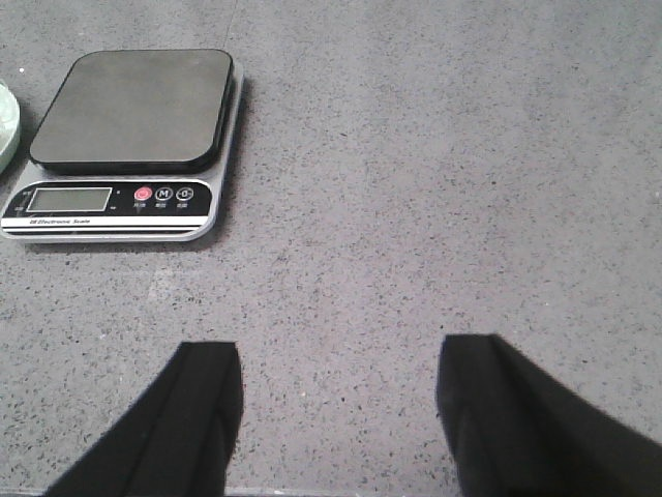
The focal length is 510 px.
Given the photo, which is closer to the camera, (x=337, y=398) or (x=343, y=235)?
(x=337, y=398)

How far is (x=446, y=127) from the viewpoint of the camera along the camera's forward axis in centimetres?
42.7

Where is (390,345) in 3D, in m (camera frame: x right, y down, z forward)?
(0.038, 0.065, 0.305)

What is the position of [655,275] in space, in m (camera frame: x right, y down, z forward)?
(0.210, 0.025, 0.330)

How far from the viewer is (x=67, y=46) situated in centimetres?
52.3

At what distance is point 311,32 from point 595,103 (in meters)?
0.277

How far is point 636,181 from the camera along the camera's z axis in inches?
15.03

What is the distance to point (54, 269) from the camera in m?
0.347

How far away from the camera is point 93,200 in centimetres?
35.6

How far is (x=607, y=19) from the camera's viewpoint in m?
0.525

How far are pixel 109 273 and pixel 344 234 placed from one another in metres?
0.162

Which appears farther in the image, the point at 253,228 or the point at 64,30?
the point at 64,30

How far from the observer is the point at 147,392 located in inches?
3.47

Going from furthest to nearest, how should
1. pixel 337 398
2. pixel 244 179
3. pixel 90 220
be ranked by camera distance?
pixel 244 179 → pixel 90 220 → pixel 337 398

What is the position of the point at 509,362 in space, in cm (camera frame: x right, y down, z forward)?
(3.4, 2.3, 9.5)

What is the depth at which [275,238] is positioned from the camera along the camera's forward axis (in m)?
0.358

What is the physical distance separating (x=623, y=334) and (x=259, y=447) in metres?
0.221

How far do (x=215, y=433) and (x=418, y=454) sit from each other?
0.208 meters

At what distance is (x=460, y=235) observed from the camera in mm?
355

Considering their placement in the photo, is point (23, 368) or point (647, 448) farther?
point (23, 368)

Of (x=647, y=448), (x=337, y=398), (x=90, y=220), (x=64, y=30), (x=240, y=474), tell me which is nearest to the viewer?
(x=647, y=448)

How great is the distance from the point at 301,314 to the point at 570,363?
16.0cm

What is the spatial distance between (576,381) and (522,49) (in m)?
0.338
